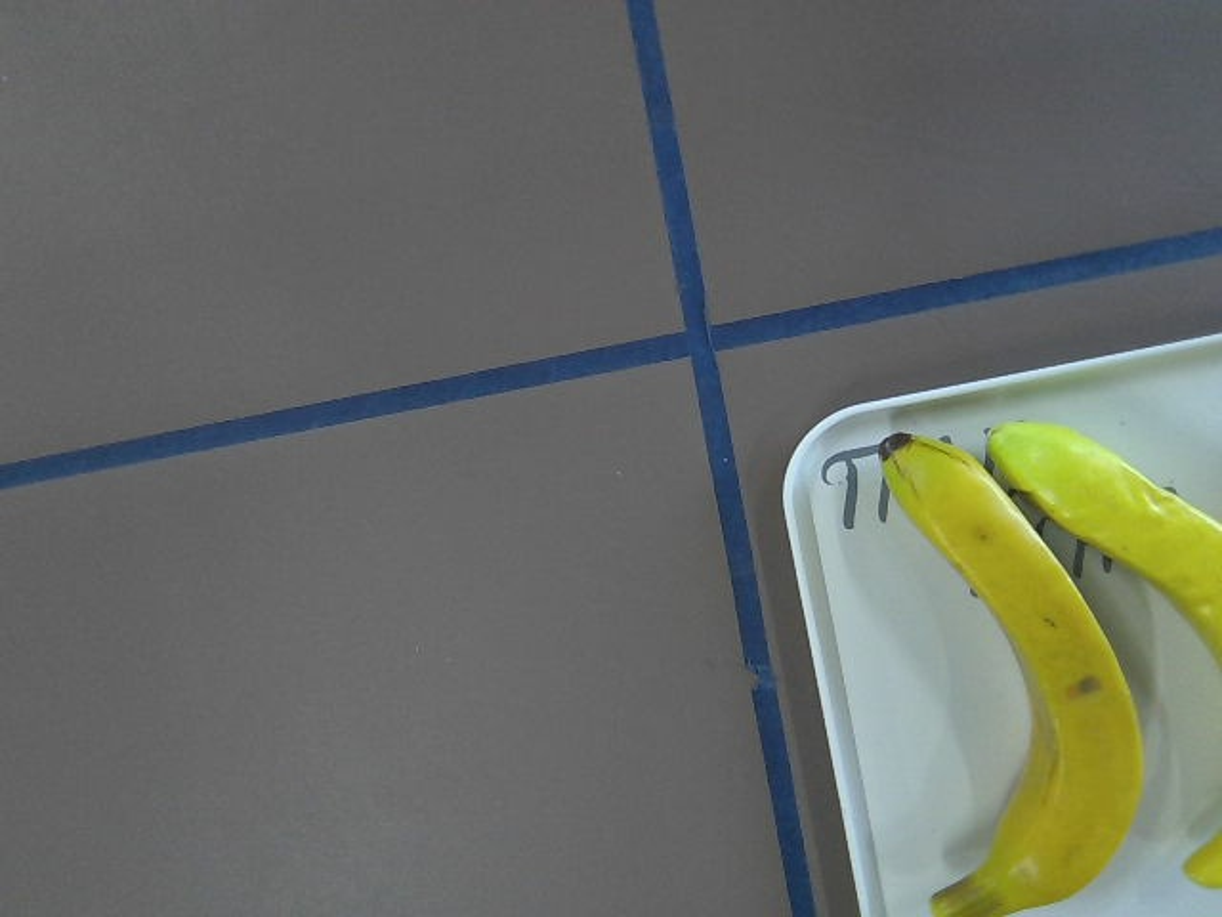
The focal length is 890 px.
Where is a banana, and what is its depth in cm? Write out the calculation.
Location: (1075, 478)
Opposite edges: (1103, 551), (1158, 487)
Size in the image = sqrt((1158 - 1103)^2 + (551 - 487)^2) = 84 px
Real size ≈ 2.8 cm
Depth = focal length * real size / size in the image = 890 * 2.8 / 84 = 29.7 cm
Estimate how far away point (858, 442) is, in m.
0.338
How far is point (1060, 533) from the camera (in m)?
0.336
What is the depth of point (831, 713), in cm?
34.5
